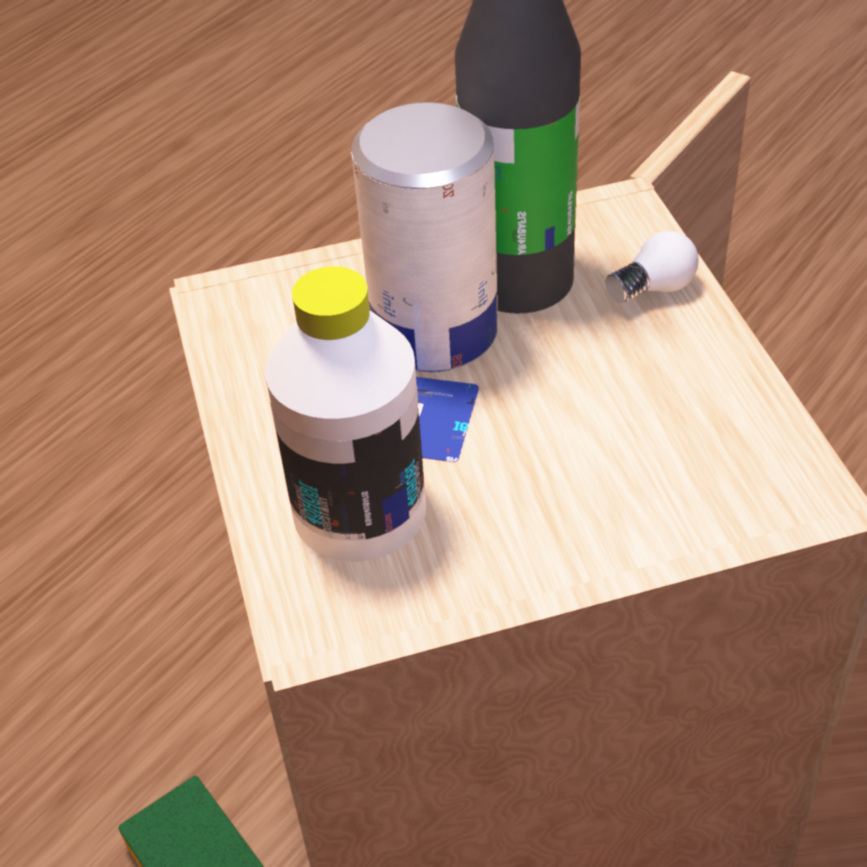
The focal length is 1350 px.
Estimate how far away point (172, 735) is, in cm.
113.1
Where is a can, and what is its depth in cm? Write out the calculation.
Location: (430, 230)
Edges: (421, 103), (428, 371)
Apparent size = sqrt((428 - 421)^2 + (371 - 103)^2) = 268 px
True size ≈ 13.2 cm
Depth = focal length * true size / apparent size = 1350 * 13.2 / 268 = 66.5 cm
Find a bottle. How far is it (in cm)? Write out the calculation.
Location: (347, 421)
Edges: (275, 426), (417, 400)
Apparent size = sqrt((417 - 275)^2 + (426 - 400)^2) = 144 px
True size ≈ 6.0 cm
Depth = focal length * true size / apparent size = 1350 * 6.0 / 144 = 56.2 cm
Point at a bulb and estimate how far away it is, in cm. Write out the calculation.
Location: (655, 267)
Edges: (607, 275), (697, 254)
Apparent size = sqrt((697 - 607)^2 + (275 - 254)^2) = 92 px
True size ≈ 4.8 cm
Depth = focal length * true size / apparent size = 1350 * 4.8 / 92 = 70.4 cm
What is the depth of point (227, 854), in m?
1.02
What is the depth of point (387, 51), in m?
1.87
